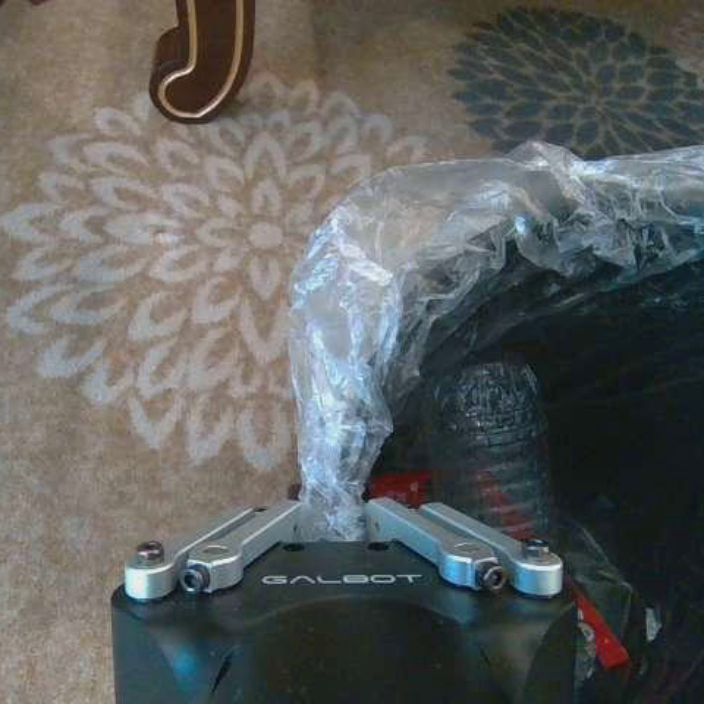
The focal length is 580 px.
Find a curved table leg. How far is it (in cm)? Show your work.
Position in the image: (204, 55)
Opposite edges: (155, 50), (247, 66)
Apparent size = sqrt((247 - 155)^2 + (66 - 50)^2) = 93 px
True size ≈ 9.2 cm
Distance = focal length * true size / apparent size = 580 * 9.2 / 93 = 57.4 cm
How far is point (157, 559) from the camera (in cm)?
14.6
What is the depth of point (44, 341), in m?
0.461
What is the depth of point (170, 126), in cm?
58.8
